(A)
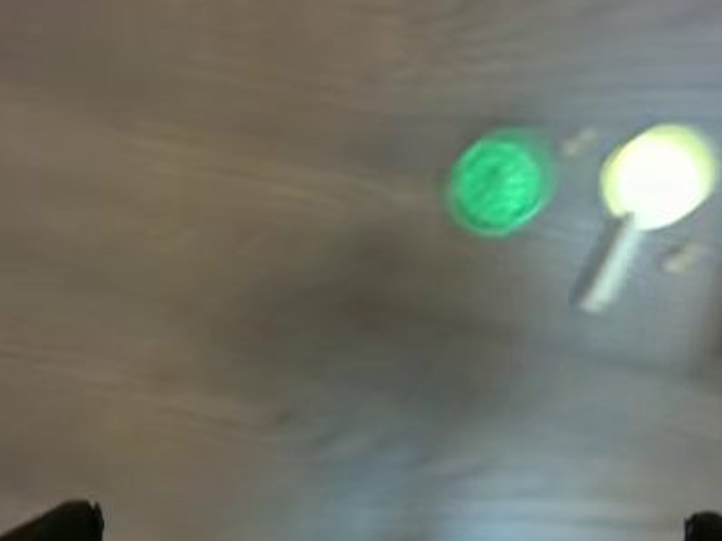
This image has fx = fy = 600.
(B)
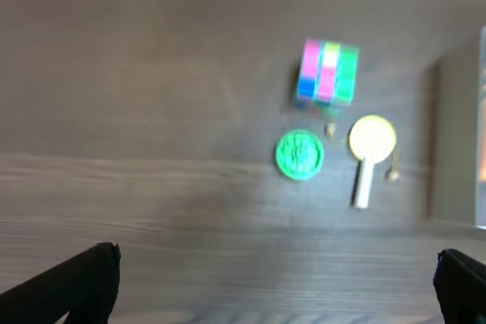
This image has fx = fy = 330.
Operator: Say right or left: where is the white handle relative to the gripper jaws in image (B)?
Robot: right
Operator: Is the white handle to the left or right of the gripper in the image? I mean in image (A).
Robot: right
